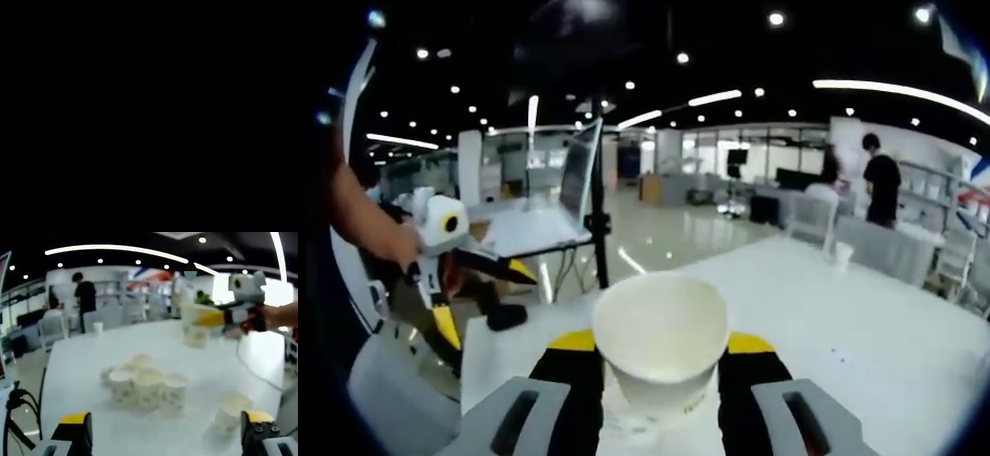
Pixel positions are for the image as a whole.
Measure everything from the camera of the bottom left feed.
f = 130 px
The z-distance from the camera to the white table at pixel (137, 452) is 18 cm.
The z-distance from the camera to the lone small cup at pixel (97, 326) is 91 cm.
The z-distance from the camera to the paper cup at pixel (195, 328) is 24 cm.
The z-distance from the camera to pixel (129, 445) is 20 cm.
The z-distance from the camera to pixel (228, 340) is 81 cm.
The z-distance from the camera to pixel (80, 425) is 8 cm.
